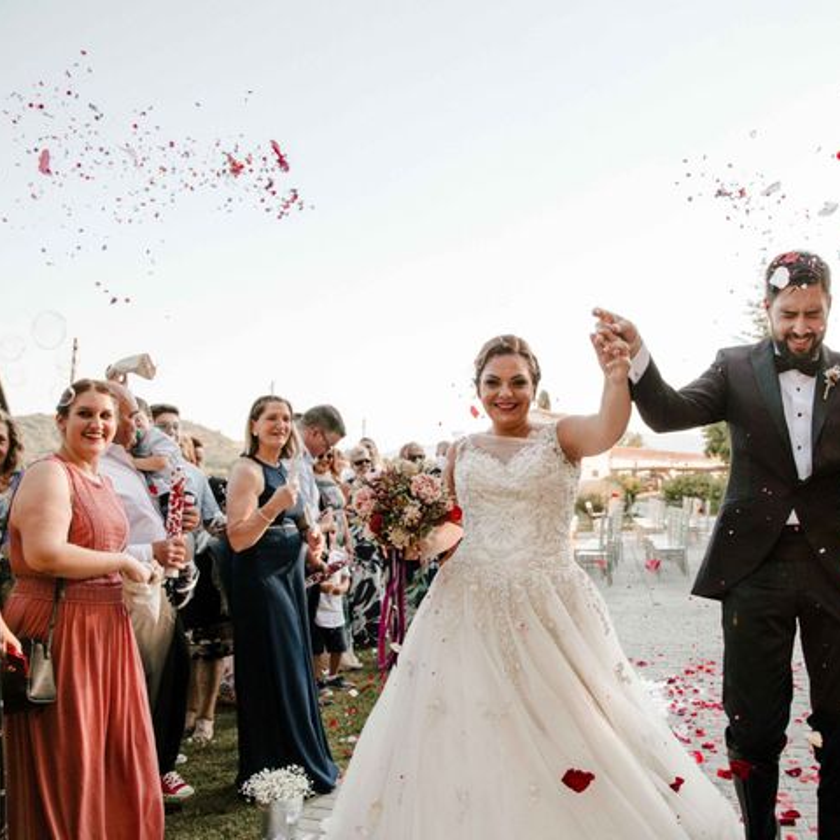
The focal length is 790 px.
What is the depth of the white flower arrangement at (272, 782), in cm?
418.8
